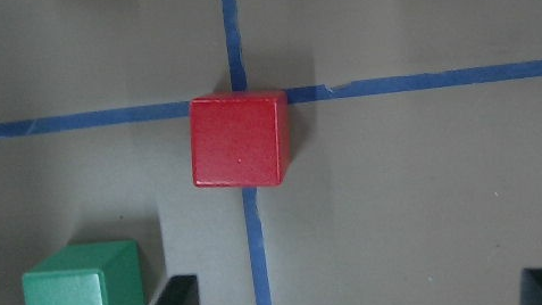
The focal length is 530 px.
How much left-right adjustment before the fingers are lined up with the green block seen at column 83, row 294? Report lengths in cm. Left 14.4 centimeters.
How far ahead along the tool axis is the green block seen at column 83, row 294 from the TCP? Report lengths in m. 0.131 meters.
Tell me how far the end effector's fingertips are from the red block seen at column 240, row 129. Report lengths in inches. 5.6 inches.
